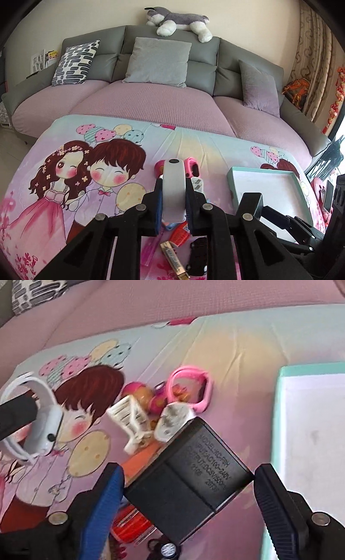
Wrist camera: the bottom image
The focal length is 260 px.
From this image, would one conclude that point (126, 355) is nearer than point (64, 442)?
No

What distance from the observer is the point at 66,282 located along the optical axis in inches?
39.86

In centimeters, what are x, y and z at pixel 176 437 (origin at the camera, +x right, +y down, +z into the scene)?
(0.2, 0.8, 11.9)

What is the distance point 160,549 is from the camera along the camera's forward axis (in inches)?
7.06

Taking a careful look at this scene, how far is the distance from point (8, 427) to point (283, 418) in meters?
0.225

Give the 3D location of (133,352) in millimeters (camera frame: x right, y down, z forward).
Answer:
(-63, -107, 402)

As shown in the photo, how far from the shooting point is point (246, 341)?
0.323 m

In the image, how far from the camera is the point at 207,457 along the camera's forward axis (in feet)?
0.382

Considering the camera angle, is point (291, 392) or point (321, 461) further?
point (291, 392)

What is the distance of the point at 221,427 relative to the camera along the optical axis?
262mm

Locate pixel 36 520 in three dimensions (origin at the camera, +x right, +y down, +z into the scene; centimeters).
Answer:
(-16.2, 12.2, 26.5)

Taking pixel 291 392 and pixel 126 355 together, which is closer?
pixel 291 392

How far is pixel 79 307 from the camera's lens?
27.83 inches

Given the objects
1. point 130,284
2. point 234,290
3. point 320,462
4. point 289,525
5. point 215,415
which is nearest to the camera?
point 289,525

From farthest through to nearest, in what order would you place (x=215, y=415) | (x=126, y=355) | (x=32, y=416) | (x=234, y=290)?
1. (x=234, y=290)
2. (x=126, y=355)
3. (x=215, y=415)
4. (x=32, y=416)

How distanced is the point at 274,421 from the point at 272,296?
1.009ft

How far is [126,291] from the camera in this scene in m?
0.638

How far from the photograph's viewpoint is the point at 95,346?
47.1 centimetres

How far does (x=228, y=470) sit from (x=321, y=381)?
17.9 centimetres

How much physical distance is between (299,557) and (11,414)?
0.522 feet

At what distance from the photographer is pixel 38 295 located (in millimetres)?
950

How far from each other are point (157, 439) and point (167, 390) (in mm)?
56

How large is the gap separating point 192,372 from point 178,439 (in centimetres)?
18.7
